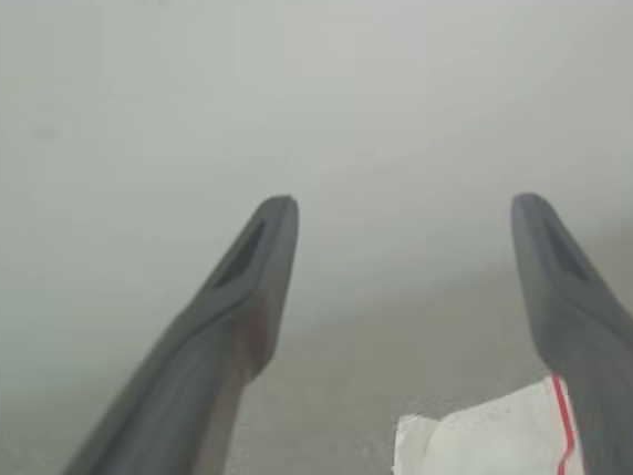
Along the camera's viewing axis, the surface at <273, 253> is 3.6 inches out.
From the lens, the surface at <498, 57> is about 20.5 inches away.
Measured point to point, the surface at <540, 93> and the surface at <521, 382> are 13.1 inches apart.
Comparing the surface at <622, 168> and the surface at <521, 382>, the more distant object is the surface at <622, 168>.
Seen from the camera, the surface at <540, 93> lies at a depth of 21.4 inches.
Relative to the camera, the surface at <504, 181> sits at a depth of 23.0 inches.
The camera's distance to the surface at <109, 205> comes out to 21.0 inches.
